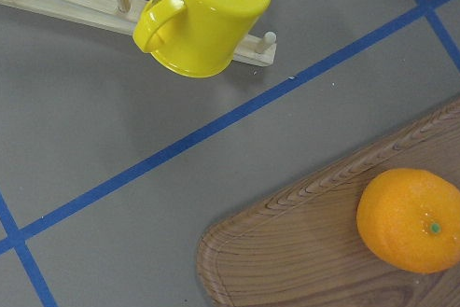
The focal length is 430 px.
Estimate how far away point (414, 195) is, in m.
0.299
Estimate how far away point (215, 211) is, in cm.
35.6
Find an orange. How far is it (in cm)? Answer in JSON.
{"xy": [414, 220], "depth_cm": 29.3}
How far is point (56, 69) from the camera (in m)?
0.367
